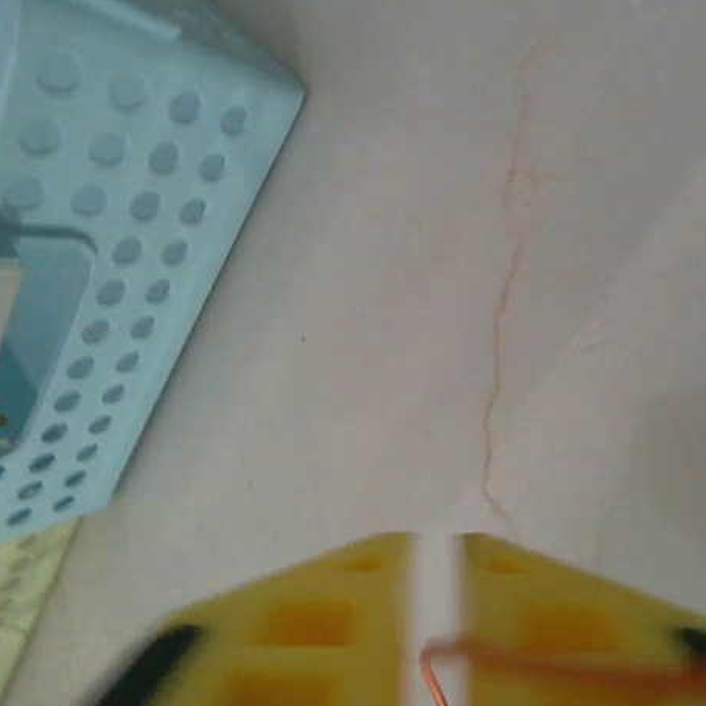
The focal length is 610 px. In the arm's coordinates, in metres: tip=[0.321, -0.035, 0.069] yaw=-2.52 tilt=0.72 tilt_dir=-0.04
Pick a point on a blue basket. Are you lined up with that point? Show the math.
Blue basket: at (111, 122)
Where the gripper would land, going straight down: (572, 481)
Error right in the picture ≈ -0.086 m
Error up in the picture ≈ 0.080 m
Picture right, in the arm's axes = (cos(yaw), sin(yaw)) = (cos(-2.52), sin(-2.52)) = (-0.813, -0.582)
Picture up, in the arm's axes = (-sin(yaw), cos(yaw)) = (0.582, -0.813)
Move = error right × picture right + error up × picture up = -0.086 × (-0.813, -0.582) + 0.080 × (0.582, -0.813) = (0.116, -0.015) m
Target = tip + move = (0.321, -0.035) + (0.116, -0.015) = (0.437, -0.050) m
Length of the move = √(0.116² + (-0.015)²) = 0.117 m
Lined up (within 0.02 m)? 0.117 ≥ 0.02, so no
